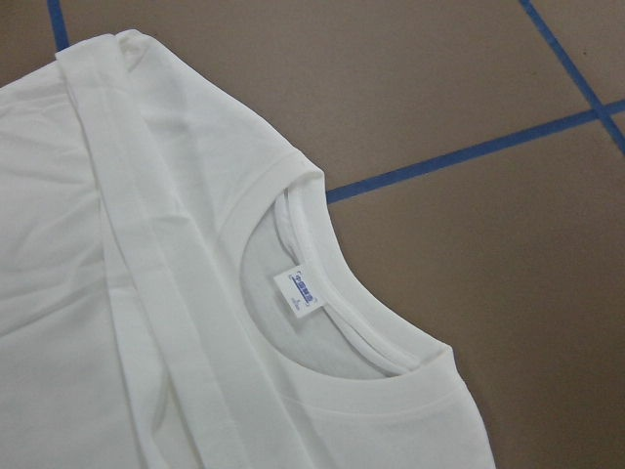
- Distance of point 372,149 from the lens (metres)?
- Around 0.342 metres.
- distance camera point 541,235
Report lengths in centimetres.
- Around 32.3 centimetres.
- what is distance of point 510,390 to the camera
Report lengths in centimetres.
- Around 28.2 centimetres.
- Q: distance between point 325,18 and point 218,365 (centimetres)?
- Around 29.8 centimetres.
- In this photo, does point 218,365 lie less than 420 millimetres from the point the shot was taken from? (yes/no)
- Yes.
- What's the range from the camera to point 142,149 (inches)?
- Around 13.1 inches.
